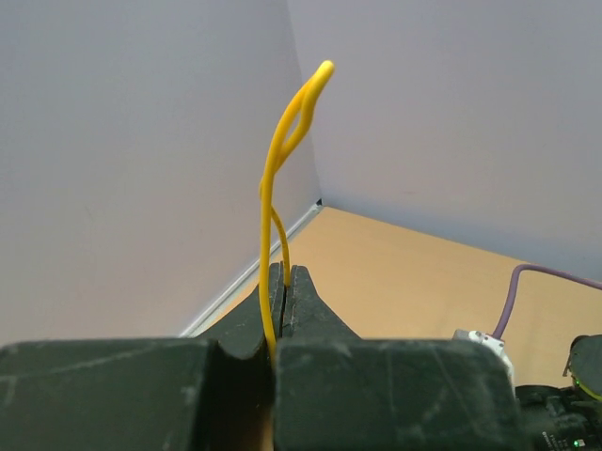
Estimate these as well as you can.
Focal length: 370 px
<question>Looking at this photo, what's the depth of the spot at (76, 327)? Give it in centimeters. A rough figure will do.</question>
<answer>Depth: 57 cm.</answer>
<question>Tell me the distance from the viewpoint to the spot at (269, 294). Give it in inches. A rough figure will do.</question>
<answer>The depth is 4 in.</answer>
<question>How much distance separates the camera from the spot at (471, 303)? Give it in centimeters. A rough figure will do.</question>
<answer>Somewhere near 69 cm.</answer>
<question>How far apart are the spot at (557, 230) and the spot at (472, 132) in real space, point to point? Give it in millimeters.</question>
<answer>Best guess: 249 mm.</answer>
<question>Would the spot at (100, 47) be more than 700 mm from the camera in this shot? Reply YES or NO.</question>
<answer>NO.</answer>
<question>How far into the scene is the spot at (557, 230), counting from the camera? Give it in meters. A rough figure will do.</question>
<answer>It's about 0.70 m away.</answer>
